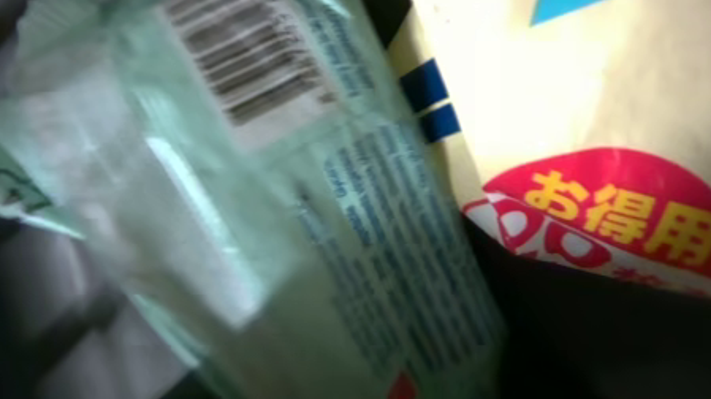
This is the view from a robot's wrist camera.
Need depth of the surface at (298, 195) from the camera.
Roughly 6.8 centimetres.
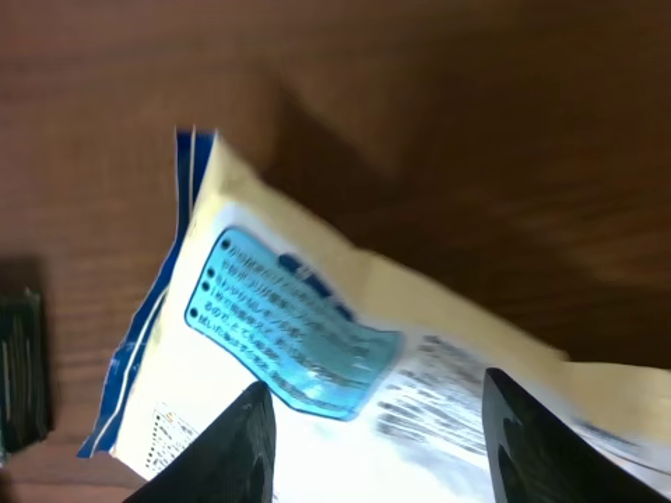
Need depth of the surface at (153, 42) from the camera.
Roughly 19.1 centimetres.
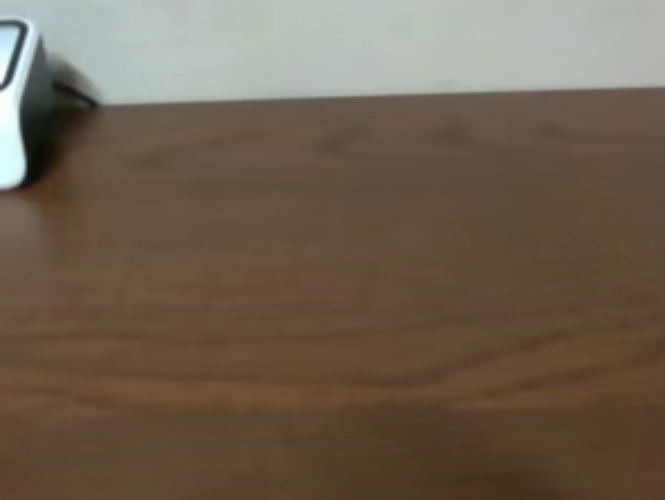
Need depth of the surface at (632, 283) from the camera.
Roughly 39.0 centimetres.
